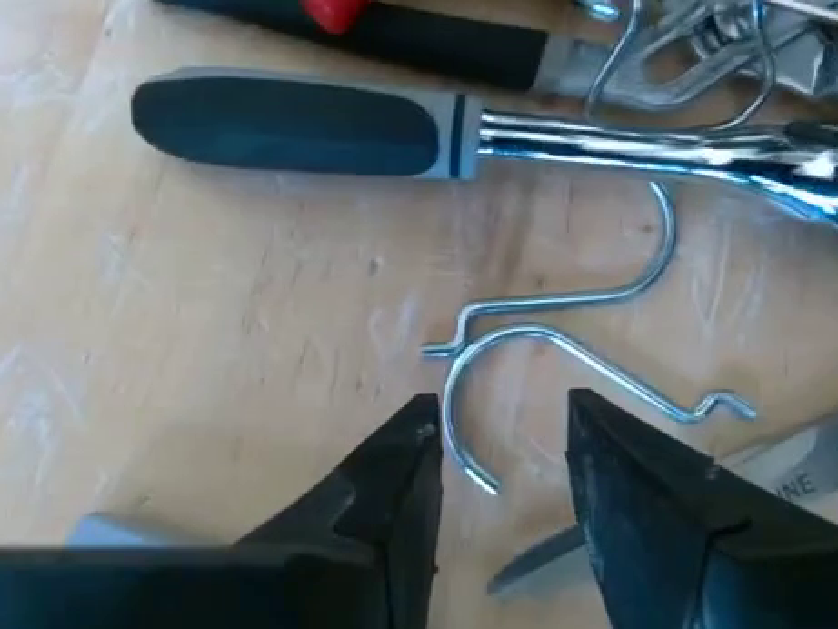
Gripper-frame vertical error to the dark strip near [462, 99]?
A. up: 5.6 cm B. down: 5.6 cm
A.
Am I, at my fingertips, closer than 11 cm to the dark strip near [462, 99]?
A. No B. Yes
B.
